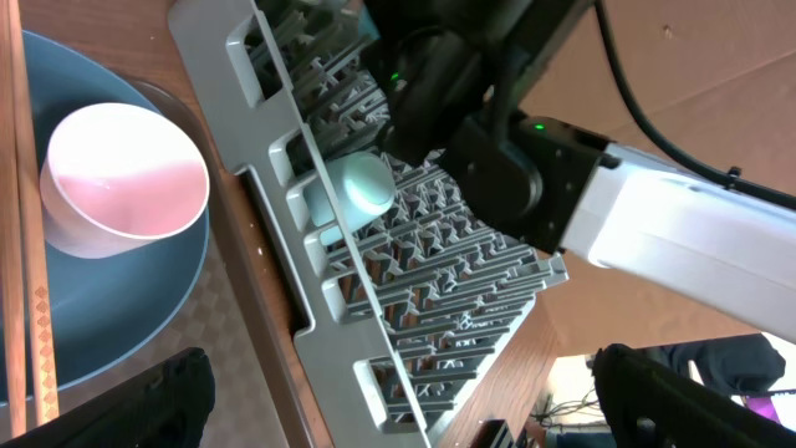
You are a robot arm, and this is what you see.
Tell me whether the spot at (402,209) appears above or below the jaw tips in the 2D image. above
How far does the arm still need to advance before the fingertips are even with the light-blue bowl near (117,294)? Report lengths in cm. 13.8
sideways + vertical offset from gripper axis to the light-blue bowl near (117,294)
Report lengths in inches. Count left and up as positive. (7.1, -3.2)
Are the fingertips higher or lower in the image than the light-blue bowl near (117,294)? lower
